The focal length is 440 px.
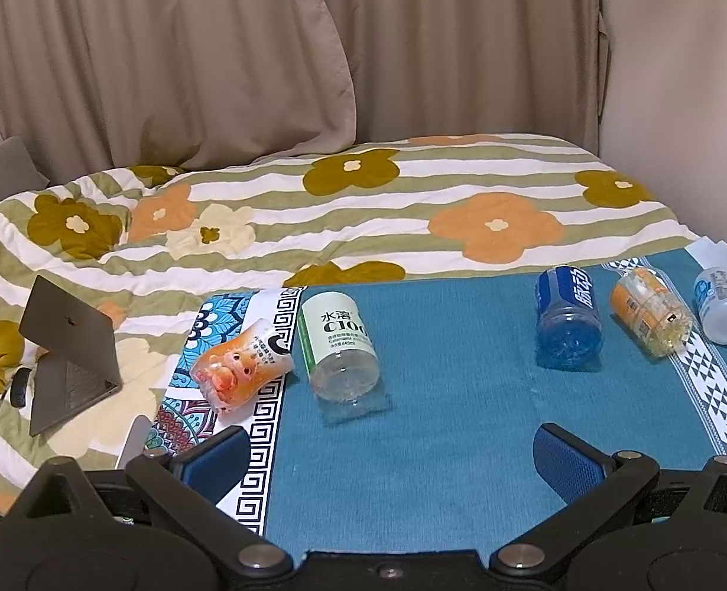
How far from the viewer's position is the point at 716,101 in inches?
30.07

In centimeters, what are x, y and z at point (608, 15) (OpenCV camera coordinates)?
(79.7, -97.0, 109.5)

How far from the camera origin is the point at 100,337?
77.1 centimetres

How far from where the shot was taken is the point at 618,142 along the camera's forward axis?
4.155 feet

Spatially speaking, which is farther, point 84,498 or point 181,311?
point 181,311

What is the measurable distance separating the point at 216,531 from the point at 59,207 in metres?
1.379

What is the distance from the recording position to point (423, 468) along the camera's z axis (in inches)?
12.88

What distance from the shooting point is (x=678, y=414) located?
0.318 metres

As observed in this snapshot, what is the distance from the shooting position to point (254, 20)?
1.159 m

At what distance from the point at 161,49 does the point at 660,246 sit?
156.8cm

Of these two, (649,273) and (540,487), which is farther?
(649,273)

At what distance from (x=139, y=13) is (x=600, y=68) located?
1.560 metres

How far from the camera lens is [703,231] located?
928mm

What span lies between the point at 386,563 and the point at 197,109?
162.6 cm

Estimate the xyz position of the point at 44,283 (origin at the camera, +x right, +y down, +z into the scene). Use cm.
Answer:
(-65.5, -3.7, 73.2)

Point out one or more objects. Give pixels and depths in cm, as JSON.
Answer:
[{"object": "half-open laptop", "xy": [70, 351], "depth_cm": 64.1}, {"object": "flowered quilt", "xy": [341, 203], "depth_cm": 107.4}, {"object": "teal cloth", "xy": [430, 439], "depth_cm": 34.8}]

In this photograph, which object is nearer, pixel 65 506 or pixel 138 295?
pixel 65 506

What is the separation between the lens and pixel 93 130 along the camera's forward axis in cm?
132.1
